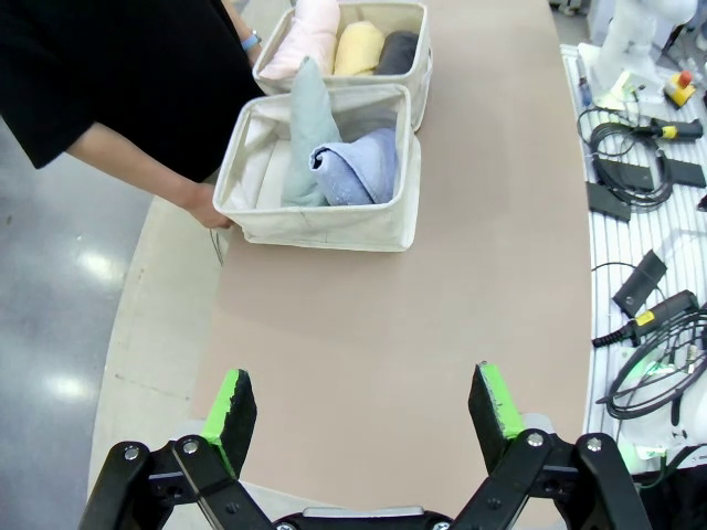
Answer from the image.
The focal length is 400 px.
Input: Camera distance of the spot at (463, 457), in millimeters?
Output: The spot at (463, 457) has a depth from the camera of 499 millimetres.
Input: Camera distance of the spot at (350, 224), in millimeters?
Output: The spot at (350, 224) has a depth from the camera of 538 millimetres.
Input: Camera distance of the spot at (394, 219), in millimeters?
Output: The spot at (394, 219) has a depth from the camera of 527 millimetres.
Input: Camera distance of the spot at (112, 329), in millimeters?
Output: The spot at (112, 329) has a depth from the camera of 1676 millimetres.
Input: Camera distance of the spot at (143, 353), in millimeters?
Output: The spot at (143, 353) has a depth from the camera of 1584 millimetres.
